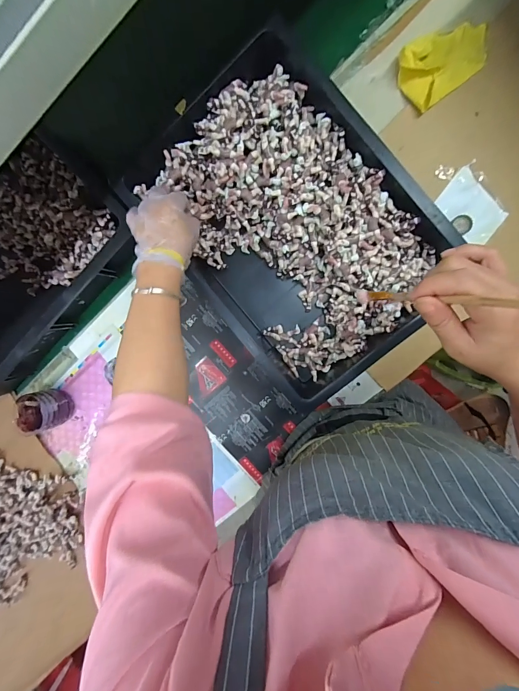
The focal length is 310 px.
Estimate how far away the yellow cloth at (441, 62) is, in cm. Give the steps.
Edges: (399, 90), (486, 25)
True size: about 15.7 cm
Size in the image = sqrt((486 - 399)^2 + (90 - 25)^2) = 109 px
Distance from the camera = focal length * true size / size in the image = 310 * 15.7 / 109 = 44.7 cm
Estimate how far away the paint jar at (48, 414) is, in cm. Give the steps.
Edges: (17, 410), (74, 410)
True size: about 10.5 cm
Size in the image = 74 - 17 = 57 px
Distance from the camera = focal length * true size / size in the image = 310 * 10.5 / 57 = 57.1 cm
